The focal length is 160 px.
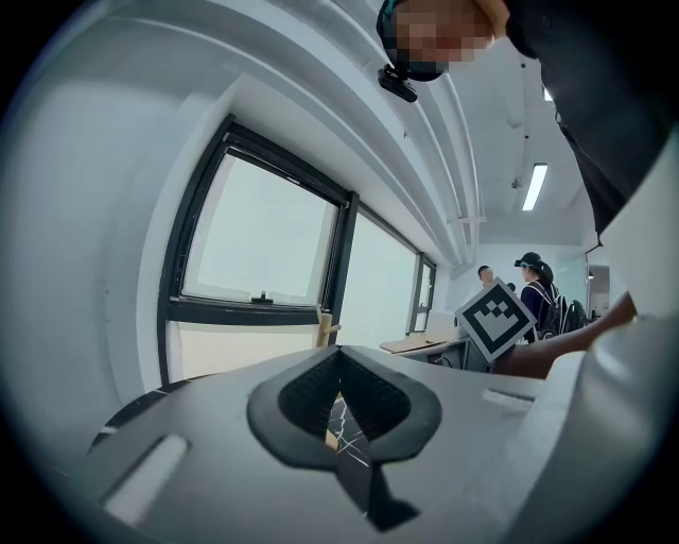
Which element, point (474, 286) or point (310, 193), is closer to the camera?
point (310, 193)

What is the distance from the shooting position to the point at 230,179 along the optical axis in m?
0.644

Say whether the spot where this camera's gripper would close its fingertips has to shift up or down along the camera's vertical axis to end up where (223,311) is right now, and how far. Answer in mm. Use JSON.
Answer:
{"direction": "down", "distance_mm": 137}

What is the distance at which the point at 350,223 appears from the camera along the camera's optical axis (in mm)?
1098

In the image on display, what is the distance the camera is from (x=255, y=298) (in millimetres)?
774

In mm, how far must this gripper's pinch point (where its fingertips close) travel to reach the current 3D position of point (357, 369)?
26

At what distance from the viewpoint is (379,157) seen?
35.96 inches

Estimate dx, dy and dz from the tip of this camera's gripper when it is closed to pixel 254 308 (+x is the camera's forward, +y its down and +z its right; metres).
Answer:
(0.605, 0.139, -0.418)

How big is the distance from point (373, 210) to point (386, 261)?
0.561 metres

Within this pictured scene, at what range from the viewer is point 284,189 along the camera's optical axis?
846 millimetres

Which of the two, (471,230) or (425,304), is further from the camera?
(425,304)

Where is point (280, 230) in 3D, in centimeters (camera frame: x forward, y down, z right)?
(86.3, -22.2, -32.6)

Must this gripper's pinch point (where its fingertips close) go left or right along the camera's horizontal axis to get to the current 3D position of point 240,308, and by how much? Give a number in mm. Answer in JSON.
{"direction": "left", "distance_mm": 466}

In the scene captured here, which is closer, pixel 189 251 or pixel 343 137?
pixel 189 251

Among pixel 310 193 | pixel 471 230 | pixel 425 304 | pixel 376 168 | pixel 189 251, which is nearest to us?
pixel 189 251

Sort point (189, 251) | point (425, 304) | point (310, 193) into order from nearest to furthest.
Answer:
point (189, 251) < point (310, 193) < point (425, 304)

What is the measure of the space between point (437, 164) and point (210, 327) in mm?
1635

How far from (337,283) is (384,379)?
3.179 feet

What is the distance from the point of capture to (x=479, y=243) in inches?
117.85

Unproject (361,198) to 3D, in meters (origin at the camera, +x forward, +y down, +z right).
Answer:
(1.194, -0.561, 0.181)

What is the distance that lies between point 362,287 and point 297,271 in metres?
0.625

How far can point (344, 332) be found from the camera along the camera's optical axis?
4.033 feet

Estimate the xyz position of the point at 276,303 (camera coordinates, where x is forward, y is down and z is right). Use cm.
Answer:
(86.1, 19.3, -35.0)

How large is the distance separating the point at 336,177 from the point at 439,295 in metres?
2.964

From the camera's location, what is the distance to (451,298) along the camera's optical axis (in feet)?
10.017

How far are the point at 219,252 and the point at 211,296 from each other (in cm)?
21.4

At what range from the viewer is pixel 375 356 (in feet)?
0.293
